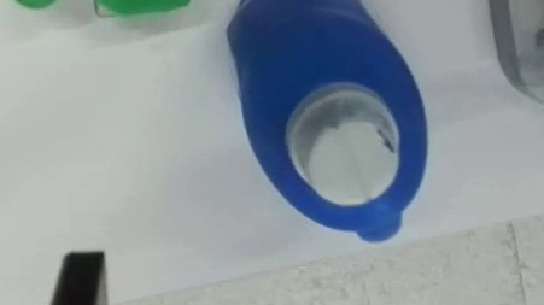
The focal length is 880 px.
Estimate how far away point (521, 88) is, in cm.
28.8
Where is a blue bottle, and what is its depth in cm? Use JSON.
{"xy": [328, 87], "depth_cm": 19.0}
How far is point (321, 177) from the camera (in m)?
0.183
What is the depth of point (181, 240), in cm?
32.4
